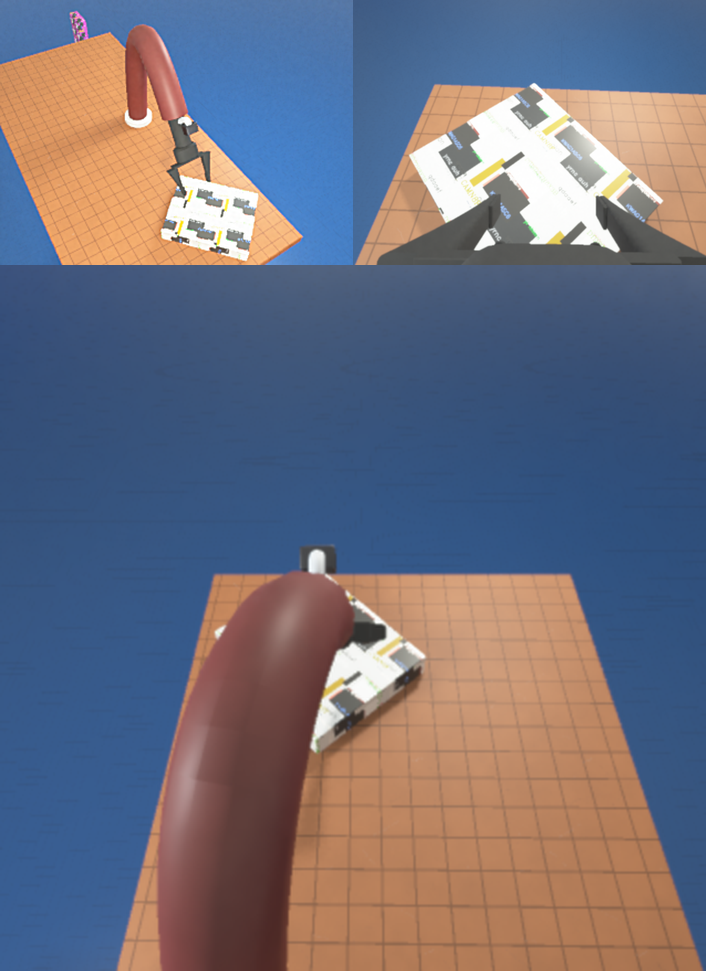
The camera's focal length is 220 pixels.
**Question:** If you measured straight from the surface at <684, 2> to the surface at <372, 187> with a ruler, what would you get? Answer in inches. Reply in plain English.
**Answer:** approx 114.8 inches

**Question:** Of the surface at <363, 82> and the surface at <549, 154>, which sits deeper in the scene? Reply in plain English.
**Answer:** The surface at <363, 82> sits farther back.

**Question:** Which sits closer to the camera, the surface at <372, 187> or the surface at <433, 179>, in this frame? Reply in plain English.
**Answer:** The surface at <433, 179> is closer to the camera.

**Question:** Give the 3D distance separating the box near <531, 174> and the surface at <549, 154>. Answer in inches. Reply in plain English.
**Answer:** It comes to 1.3 inches.

